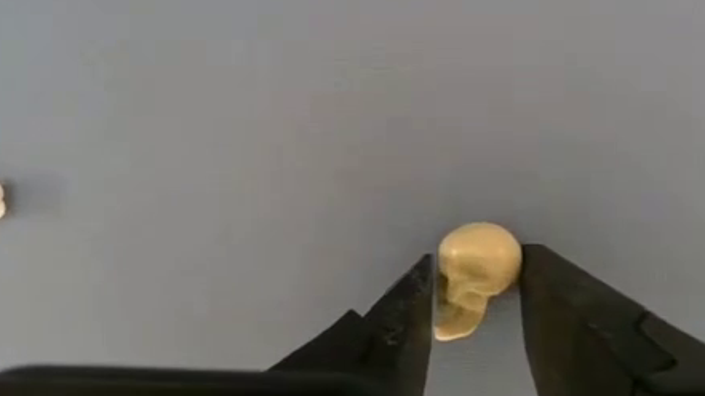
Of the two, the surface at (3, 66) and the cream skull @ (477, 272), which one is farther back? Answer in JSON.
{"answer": "surface at (3, 66)"}
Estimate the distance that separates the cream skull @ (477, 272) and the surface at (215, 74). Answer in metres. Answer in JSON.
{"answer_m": 0.068}
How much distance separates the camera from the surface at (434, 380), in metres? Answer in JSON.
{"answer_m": 0.109}
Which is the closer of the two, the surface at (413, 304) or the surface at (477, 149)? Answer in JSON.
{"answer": "surface at (413, 304)"}
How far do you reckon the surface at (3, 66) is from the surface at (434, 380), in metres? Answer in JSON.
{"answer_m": 0.115}
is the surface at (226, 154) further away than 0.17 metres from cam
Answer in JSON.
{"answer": false}
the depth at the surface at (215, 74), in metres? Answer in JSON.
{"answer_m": 0.113}
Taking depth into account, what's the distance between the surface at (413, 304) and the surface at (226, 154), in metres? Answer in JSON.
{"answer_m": 0.057}
